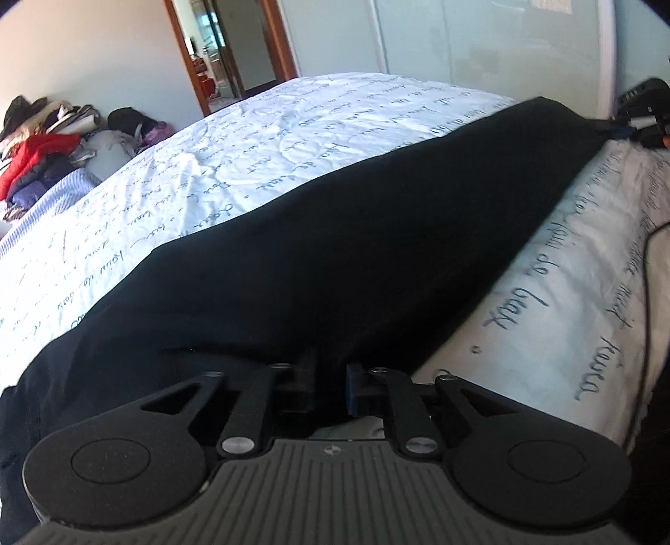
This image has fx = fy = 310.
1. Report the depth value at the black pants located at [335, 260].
0.169 meters
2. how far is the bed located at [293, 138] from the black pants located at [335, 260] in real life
0.303 meters
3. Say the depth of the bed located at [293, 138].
0.402 meters
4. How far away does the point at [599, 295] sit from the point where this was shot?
0.140 meters
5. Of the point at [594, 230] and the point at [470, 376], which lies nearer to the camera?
the point at [470, 376]
